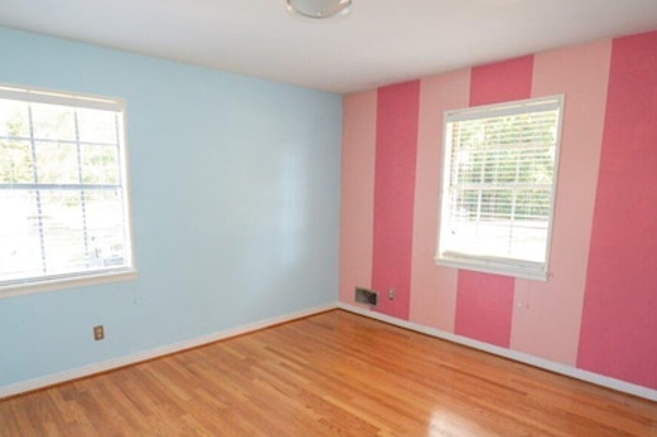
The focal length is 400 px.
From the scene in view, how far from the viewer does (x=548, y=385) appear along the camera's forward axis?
10.4 feet

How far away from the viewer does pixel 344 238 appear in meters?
5.01

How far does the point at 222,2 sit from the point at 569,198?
9.44ft

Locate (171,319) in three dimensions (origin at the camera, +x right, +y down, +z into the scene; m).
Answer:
(-1.44, 0.93, 3.48)

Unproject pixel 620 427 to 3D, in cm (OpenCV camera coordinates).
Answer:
(183, 133, 262)

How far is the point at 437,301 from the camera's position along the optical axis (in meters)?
4.13

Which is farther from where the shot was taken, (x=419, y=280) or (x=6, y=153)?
(x=419, y=280)

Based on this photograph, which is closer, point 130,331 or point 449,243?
point 130,331

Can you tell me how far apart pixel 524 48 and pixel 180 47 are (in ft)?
8.58

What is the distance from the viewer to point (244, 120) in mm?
3981

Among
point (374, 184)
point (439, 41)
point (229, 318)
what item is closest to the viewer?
point (439, 41)

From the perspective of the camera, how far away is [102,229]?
3.09 metres

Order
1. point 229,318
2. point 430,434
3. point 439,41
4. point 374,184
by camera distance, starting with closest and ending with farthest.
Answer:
point 430,434
point 439,41
point 229,318
point 374,184

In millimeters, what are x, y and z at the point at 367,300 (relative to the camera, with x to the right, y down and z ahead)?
(439, 976, 4723)

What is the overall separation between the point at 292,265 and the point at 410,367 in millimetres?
1754

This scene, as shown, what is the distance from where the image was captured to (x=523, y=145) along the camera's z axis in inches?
142

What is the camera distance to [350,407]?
106 inches

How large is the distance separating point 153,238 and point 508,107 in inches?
127

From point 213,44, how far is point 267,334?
271 cm

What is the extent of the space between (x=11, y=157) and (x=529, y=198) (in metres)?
3.97

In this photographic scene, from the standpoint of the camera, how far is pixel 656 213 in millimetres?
3016

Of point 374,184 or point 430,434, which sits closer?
point 430,434

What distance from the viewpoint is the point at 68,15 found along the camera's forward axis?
97.1 inches
